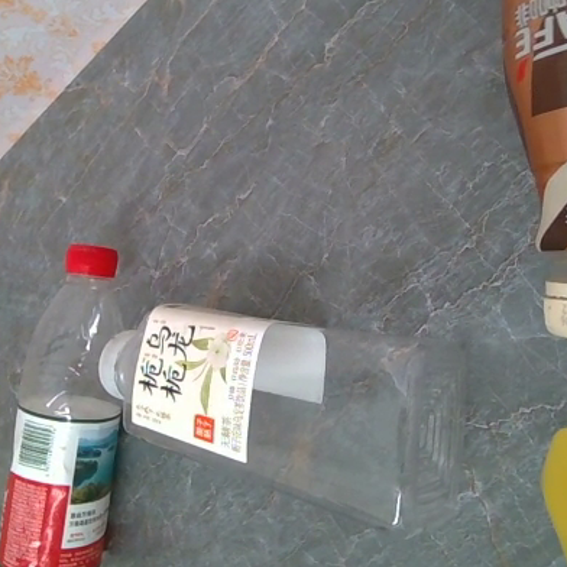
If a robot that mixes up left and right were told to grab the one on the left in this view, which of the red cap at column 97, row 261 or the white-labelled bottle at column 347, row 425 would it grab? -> the white-labelled bottle
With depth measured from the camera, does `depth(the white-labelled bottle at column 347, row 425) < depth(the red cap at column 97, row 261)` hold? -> yes
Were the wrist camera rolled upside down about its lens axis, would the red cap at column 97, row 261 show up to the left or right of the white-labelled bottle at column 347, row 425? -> right
